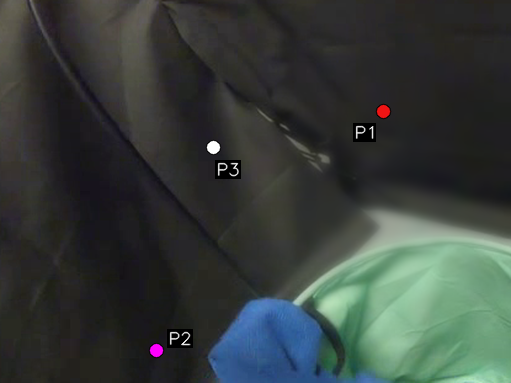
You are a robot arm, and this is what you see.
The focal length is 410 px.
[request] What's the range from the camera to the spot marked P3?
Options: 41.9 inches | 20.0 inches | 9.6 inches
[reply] 41.9 inches
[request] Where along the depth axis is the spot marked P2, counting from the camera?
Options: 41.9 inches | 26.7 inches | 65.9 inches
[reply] 41.9 inches
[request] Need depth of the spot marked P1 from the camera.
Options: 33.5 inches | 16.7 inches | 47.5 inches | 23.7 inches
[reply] 33.5 inches
